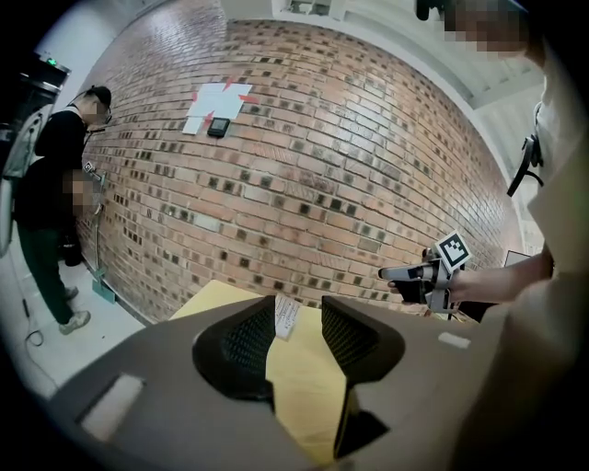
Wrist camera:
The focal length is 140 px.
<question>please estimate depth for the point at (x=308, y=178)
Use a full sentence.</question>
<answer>The depth at the point at (x=308, y=178) is 21.3 inches.</answer>
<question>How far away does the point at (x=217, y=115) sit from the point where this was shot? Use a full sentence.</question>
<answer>The z-distance from the camera to the point at (x=217, y=115) is 18.6 inches.</answer>
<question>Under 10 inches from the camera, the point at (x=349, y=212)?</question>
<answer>No.</answer>
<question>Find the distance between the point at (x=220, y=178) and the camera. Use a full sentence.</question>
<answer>From where the picture was taken, the point at (x=220, y=178) is about 20.7 inches away.</answer>
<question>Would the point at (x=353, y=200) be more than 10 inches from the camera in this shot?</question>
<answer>Yes.</answer>
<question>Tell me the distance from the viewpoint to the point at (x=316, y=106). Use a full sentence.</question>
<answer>The point at (x=316, y=106) has a depth from the camera of 19.2 inches.</answer>
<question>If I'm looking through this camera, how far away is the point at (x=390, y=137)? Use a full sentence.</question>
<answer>From the lens, the point at (x=390, y=137) is about 20.3 inches away.</answer>
